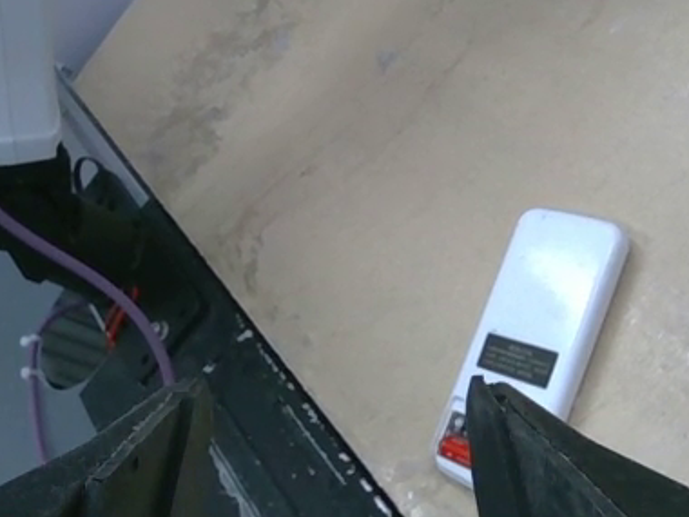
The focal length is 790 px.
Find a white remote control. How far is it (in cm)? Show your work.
Position in the image: (550, 300)
Endpoints: (476, 331), (583, 371)
Apparent size = sqrt((583 - 476)^2 + (371 - 331)^2) = 114 px
True size ≈ 5.3 cm
Depth = focal length * true size / apparent size = 790 * 5.3 / 114 = 36.7 cm
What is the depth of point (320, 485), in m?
0.41
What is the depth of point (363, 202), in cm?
47.1
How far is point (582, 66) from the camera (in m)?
0.42
